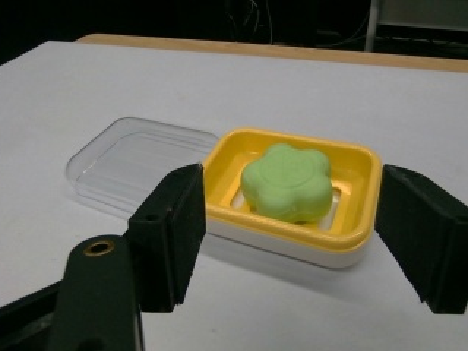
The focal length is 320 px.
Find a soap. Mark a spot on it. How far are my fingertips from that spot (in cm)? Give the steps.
Where the fingertips would meet: pixel (289, 193), depth ≈ 11.2 cm
Soap: pixel (287, 180), depth ≈ 21.1 cm
Ahead = object depth - fingertip depth = 21.1 - 11.2 = 9.9 cm
Right of the fingertips ≈ 0.7 cm
Down from the fingertips ≈ -0.3 cm
Total distance = sqrt(ahead^2 + right^2 + down^2) = sqrt(9.9^2 + 0.7^2 + (-0.3)^2) = 9.9 cm
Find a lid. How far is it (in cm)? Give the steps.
Pixel: (138, 165)
Edges: (80, 202), (176, 125)
Apparent size = sqrt((176 - 80)^2 + (202 - 125)^2) = 123 px
True size ≈ 12.2 cm
Distance from the camera = focal length * true size / apparent size = 320 * 12.2 / 123 = 31.7 cm
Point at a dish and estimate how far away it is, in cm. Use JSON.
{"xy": [364, 182], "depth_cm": 23.7}
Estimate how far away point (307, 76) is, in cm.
40.1
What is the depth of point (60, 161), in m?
0.325
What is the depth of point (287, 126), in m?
0.331
